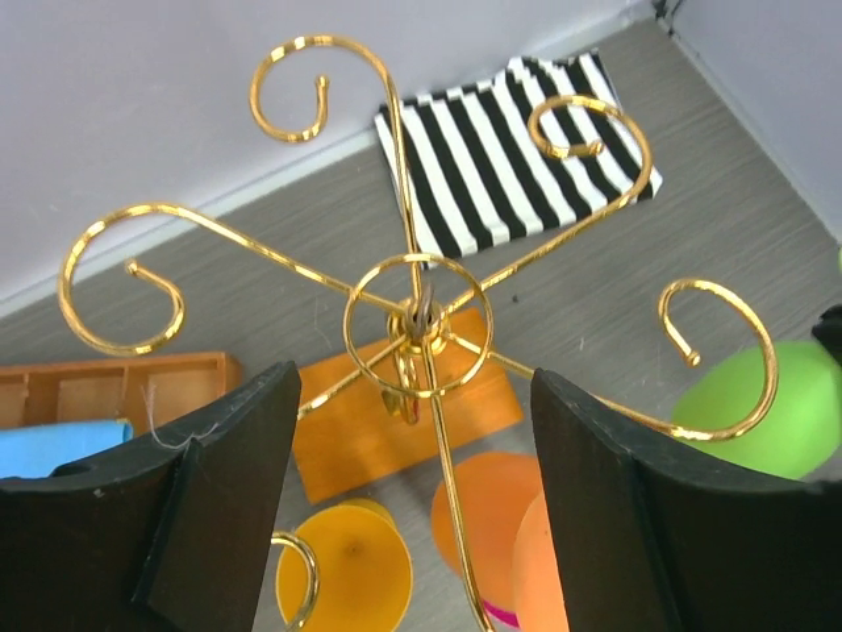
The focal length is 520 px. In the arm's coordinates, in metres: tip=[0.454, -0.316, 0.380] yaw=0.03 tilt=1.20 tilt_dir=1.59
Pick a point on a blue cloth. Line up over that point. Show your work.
Blue cloth: pixel (33, 450)
Going straight down, the gripper lands at: (401, 454)
Offset right in the picture ≈ -0.285 m
Offset up in the picture ≈ -0.007 m
Picture right, in the arm's axes = (cos(yaw), sin(yaw)) = (cos(0.03), sin(0.03)) = (1.000, 0.030)
Picture up, in the arm's axes = (-sin(yaw), cos(yaw)) = (-0.030, 1.000)
Move = offset right × picture right + offset up × picture up = -0.285 × (1.000, 0.030) + (-0.007) × (-0.030, 1.000) = (-0.285, -0.016) m
New position = tip + move = (0.454, -0.316) + (-0.285, -0.016) = (0.169, -0.332) m
Length of the move = √((-0.285)² + (-0.016)²) = 0.285 m
Lined up before moving (within 0.02 m)? 0.285 ≥ 0.02, so no
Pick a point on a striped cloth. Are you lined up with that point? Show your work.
Striped cloth: pixel (487, 191)
Going straight down, the gripper lands at: (401, 454)
Offset right in the picture ≈ 0.087 m
Offset up in the picture ≈ 0.280 m
Picture right, in the arm's axes = (cos(yaw), sin(yaw)) = (cos(0.03), sin(0.03)) = (1.000, 0.030)
Picture up, in the arm's axes = (-sin(yaw), cos(yaw)) = (-0.030, 1.000)
Move = offset right × picture right + offset up × picture up = 0.087 × (1.000, 0.030) + 0.280 × (-0.030, 1.000) = (0.079, 0.283) m
New position = tip + move = (0.454, -0.316) + (0.079, 0.283) = (0.533, -0.033) m
Length of the move = √(0.079² + 0.283²) = 0.294 m
Lined up (within 0.02 m)? 0.294 ≥ 0.02, so no
